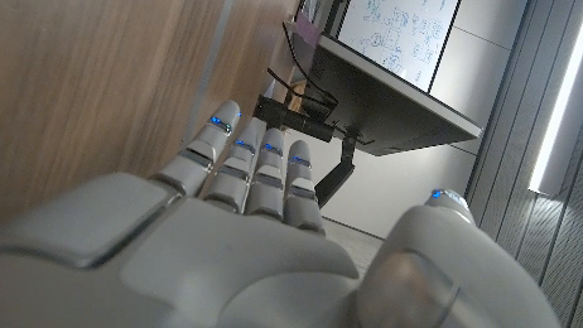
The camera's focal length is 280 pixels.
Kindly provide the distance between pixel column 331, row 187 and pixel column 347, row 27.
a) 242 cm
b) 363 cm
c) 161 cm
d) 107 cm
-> c) 161 cm
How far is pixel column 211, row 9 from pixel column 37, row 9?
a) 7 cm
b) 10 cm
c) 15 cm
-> c) 15 cm
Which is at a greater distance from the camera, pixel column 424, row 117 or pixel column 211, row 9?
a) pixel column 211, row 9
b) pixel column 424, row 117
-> b) pixel column 424, row 117
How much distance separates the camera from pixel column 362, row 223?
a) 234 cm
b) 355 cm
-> a) 234 cm
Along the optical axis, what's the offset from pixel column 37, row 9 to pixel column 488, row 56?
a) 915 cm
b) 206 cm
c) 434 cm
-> b) 206 cm
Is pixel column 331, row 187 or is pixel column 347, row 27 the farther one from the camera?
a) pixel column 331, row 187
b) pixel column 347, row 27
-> b) pixel column 347, row 27
